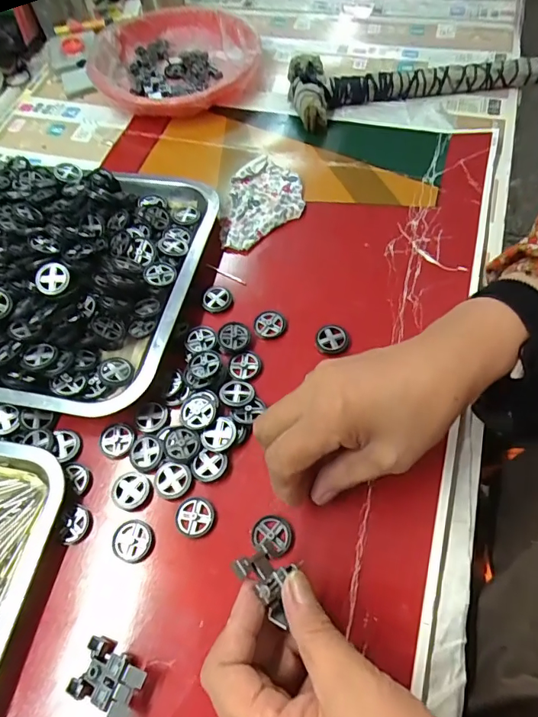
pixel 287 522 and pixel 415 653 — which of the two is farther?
pixel 287 522

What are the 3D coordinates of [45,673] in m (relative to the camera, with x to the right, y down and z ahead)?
(-0.141, 0.199, 0.290)

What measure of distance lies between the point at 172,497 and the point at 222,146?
0.381 metres

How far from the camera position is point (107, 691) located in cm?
27.0

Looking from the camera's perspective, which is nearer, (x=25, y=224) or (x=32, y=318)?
(x=32, y=318)

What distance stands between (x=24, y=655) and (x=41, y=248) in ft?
0.989

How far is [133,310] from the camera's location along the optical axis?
394mm

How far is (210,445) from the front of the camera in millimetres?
345

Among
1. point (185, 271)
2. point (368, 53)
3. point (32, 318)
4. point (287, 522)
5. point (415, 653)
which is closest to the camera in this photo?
point (415, 653)

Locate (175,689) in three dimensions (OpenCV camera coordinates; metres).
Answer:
(-0.056, 0.198, 0.276)

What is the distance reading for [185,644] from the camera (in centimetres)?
28.8

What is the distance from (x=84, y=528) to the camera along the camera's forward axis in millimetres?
330

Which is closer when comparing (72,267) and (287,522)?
(287,522)

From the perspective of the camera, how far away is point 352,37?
1.863 feet

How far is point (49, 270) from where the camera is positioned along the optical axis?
38.2 cm

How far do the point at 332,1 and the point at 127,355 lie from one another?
56.2 centimetres

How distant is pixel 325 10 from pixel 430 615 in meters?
0.709

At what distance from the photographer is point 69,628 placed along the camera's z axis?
299 millimetres

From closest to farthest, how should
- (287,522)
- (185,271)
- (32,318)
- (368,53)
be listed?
(287,522) → (32,318) → (185,271) → (368,53)

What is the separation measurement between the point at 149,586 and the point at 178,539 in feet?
0.112

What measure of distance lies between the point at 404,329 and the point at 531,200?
1041 millimetres

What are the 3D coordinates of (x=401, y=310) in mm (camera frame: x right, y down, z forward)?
(112, -40, 397)

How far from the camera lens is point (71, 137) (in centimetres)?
54.7
